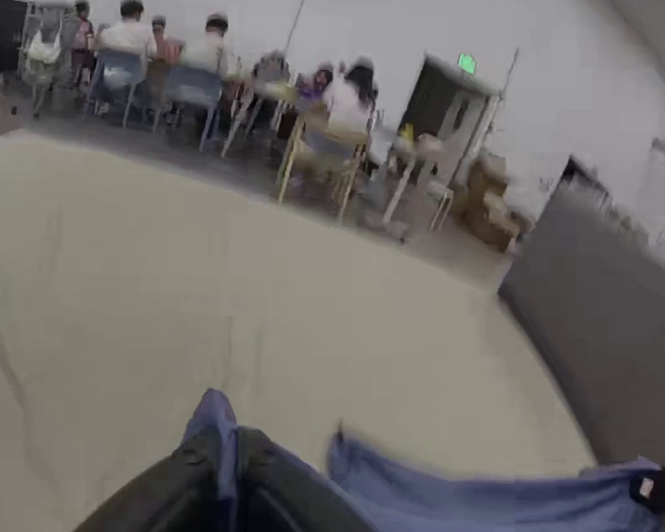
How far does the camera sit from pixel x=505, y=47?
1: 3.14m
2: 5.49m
2: 5.49m

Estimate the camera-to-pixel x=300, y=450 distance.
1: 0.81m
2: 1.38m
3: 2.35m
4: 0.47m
4: 0.47m

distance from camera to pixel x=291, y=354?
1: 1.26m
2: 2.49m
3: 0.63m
3: 0.63m

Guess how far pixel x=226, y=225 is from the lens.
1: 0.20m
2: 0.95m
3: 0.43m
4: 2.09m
2: 0.95m

